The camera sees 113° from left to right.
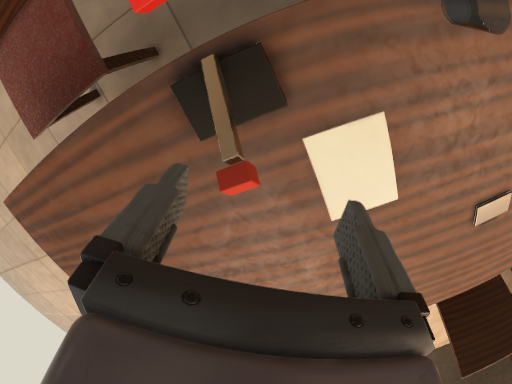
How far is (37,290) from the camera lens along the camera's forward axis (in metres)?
2.46

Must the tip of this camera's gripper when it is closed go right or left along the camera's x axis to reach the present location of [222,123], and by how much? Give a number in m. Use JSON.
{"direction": "left", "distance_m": 0.040}

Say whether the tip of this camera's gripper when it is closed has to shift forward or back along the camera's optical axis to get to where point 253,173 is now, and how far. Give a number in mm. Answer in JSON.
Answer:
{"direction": "forward", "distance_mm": 93}

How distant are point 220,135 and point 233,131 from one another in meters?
0.01

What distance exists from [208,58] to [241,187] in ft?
0.54

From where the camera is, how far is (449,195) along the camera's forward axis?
40.8 centimetres

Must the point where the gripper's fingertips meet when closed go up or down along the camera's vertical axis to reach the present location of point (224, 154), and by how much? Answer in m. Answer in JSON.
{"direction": "up", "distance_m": 0.043}

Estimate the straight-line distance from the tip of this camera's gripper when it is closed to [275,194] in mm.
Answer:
278

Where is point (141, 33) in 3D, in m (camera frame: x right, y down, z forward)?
(-0.491, -0.679, 0.895)

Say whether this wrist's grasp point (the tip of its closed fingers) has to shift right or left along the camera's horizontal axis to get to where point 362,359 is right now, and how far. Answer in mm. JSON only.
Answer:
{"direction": "right", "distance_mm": 20}

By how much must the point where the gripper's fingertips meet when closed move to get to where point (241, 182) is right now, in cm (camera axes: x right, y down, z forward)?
(-1.9, -1.5, 8.4)

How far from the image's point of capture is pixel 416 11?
24.5 centimetres

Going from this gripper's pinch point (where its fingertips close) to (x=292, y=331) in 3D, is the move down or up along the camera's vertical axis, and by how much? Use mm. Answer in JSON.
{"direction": "down", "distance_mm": 26}

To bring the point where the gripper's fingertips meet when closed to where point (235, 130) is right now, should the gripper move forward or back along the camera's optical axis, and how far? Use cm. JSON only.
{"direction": "forward", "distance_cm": 11.1}

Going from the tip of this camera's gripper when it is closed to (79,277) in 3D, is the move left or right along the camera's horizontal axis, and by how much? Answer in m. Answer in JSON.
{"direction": "left", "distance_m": 0.059}

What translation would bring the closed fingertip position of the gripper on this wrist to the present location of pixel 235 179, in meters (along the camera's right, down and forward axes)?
(-0.025, -0.018, 0.087)

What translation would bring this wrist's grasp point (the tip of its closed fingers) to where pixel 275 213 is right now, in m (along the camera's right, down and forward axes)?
(0.028, 0.031, 0.300)

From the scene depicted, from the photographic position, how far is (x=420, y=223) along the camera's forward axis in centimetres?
45.1

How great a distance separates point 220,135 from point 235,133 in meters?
0.02

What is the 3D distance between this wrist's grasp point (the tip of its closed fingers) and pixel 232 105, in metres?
0.21
